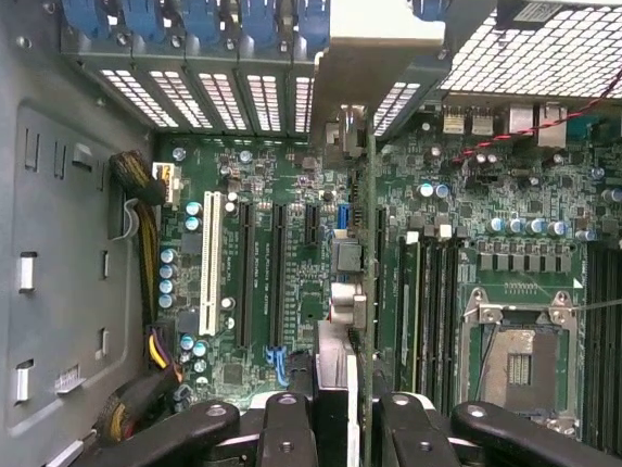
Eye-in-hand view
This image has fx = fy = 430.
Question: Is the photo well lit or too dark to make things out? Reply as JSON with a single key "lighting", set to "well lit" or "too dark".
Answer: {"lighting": "well lit"}

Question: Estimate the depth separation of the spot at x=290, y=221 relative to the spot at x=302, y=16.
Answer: Approximately 12.1 cm.

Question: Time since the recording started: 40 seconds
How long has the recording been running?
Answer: 40 seconds

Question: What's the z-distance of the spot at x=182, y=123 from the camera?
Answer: 25.0 cm, roughly.

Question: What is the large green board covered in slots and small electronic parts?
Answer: It is a computer motherboard.

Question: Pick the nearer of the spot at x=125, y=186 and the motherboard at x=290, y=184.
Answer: The spot at x=125, y=186 is nearer.

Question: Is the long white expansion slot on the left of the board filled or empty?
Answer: Empty

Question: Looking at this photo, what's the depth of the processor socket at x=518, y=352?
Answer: Around 27.0 cm.

